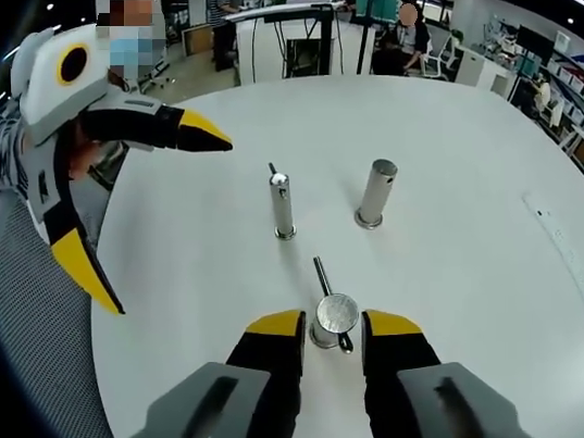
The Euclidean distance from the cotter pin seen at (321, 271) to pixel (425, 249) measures 3.9 in.
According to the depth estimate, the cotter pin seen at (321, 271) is 6.9 in from the camera.
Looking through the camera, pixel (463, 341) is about 5.0 in away.
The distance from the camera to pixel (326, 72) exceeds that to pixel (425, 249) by 19.2 in.
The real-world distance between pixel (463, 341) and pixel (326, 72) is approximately 32.1 in.
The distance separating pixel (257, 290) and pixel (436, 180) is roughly 9.2 in.
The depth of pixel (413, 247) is 7.3 in.
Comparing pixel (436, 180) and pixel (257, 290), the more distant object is pixel (436, 180).
